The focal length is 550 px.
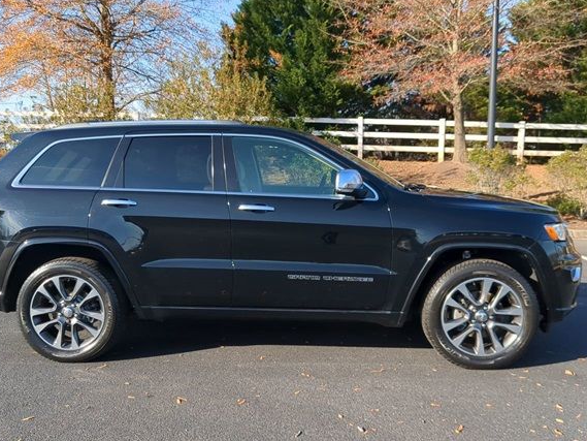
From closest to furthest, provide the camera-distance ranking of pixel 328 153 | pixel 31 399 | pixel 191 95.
1. pixel 31 399
2. pixel 328 153
3. pixel 191 95

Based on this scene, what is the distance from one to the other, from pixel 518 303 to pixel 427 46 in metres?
14.5

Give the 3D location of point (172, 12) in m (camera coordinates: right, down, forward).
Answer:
(-3.24, -5.57, 14.79)

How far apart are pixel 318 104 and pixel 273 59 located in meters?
2.48

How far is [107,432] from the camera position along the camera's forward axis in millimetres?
3148

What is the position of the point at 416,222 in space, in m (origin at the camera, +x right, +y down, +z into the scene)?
(0.89, 0.02, 4.00)

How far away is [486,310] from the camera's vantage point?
406 cm

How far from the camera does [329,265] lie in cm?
401

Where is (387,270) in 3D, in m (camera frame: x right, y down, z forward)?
(0.68, 0.36, 4.02)

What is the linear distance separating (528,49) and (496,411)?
644 inches

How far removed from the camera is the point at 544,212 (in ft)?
13.8

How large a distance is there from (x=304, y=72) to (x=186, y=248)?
53.6 ft

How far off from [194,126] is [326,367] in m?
2.10

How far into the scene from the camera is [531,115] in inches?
916

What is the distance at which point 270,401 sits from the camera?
356 cm

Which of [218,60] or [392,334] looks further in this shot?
[218,60]

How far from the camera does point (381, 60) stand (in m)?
17.5

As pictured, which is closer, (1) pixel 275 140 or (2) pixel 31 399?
(2) pixel 31 399

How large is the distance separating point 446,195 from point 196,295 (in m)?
2.06

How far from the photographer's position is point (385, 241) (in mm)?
3994

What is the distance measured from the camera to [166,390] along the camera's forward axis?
3.68 metres

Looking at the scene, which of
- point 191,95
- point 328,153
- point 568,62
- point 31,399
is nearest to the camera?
point 31,399

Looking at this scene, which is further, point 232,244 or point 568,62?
point 568,62
